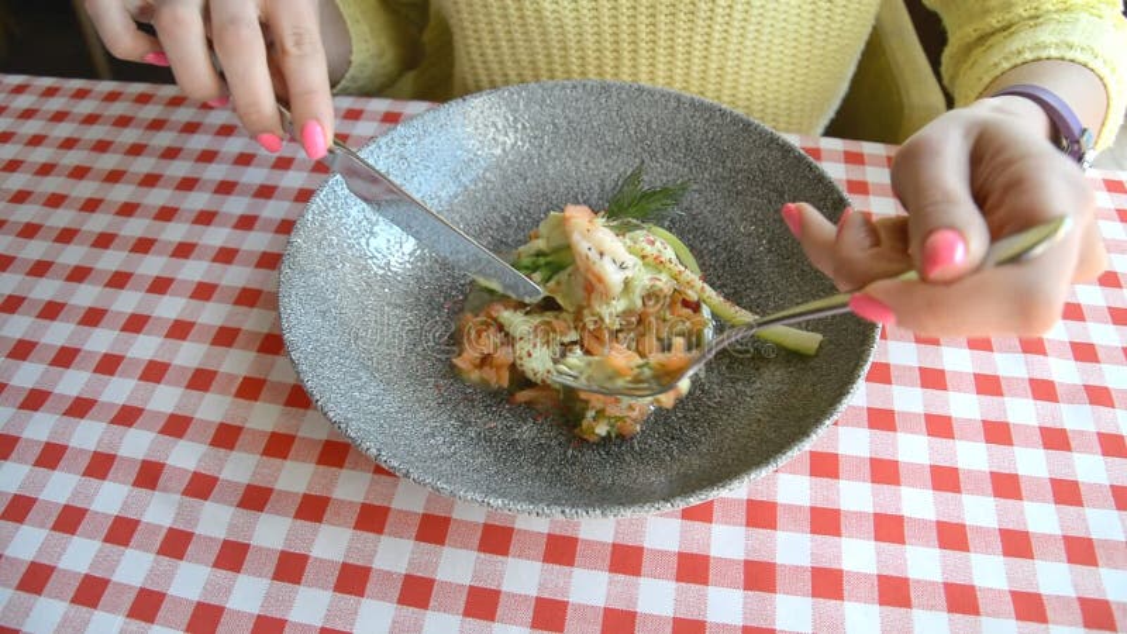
- How wide must the gripper open to fit around the dill sprig at (x=644, y=199) (inches)? Just the number.
= 1.1
- how far away is the knife at (x=424, y=223) from the camera in this shot
Measure in inches. Just the number.
= 18.6
